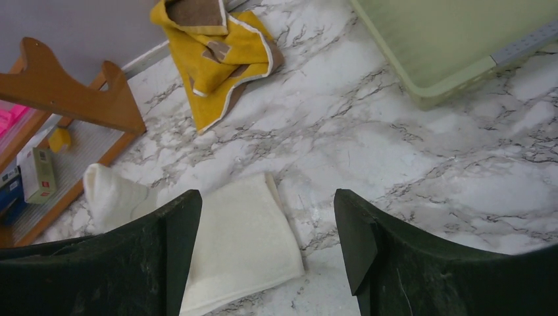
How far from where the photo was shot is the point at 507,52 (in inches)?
9.07

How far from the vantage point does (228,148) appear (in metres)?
0.442

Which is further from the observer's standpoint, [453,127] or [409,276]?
[453,127]

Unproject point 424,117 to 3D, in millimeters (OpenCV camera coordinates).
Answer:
(166, -49, 328)

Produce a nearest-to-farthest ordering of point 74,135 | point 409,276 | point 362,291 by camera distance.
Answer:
point 409,276 → point 362,291 → point 74,135

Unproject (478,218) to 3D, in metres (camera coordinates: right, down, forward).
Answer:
(0.203, 0.061, 0.291)

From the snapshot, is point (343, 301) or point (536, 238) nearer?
point (536, 238)

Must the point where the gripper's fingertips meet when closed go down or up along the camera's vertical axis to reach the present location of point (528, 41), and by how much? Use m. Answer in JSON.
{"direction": "up", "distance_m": 0.113}

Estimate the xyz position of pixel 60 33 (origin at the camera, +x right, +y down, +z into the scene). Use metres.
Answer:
(-0.376, -0.216, 0.481)

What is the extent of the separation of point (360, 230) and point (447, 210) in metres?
0.250

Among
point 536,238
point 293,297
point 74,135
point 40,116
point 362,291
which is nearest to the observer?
point 362,291

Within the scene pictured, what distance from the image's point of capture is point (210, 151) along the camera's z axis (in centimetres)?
45.7

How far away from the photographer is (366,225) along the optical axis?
3.86 inches

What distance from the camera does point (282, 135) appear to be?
405mm

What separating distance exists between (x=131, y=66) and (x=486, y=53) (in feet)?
1.982

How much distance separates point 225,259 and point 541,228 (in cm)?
36.8

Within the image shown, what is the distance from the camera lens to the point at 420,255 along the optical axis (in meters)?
0.064

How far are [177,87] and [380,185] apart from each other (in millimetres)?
386

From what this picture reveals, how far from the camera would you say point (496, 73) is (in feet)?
0.993

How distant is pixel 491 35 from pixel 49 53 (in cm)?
61.6

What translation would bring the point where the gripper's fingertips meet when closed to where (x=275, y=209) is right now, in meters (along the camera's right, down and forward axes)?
(-0.001, 0.049, 0.241)

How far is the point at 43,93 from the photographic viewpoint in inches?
15.36

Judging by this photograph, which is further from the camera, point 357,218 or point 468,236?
point 468,236

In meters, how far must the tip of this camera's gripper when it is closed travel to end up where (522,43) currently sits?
0.242

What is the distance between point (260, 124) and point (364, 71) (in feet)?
0.533

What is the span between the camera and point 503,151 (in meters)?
0.290

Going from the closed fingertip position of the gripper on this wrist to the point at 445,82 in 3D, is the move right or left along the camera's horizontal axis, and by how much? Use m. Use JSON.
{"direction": "right", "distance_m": 0.151}
